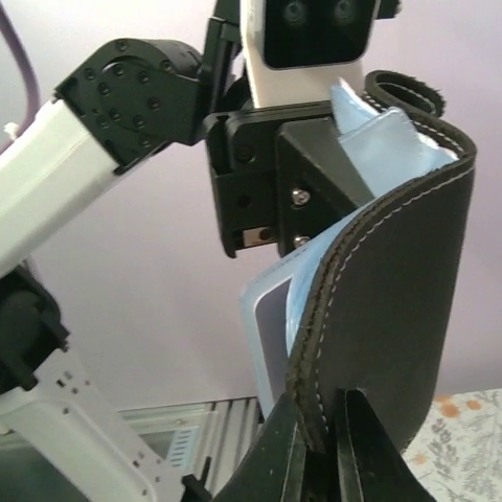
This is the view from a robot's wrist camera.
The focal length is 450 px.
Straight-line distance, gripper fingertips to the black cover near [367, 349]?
16 mm
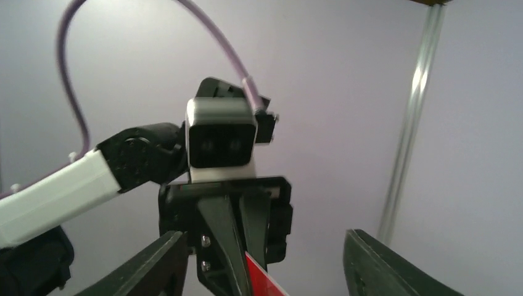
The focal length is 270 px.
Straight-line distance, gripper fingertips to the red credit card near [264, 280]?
49 mm
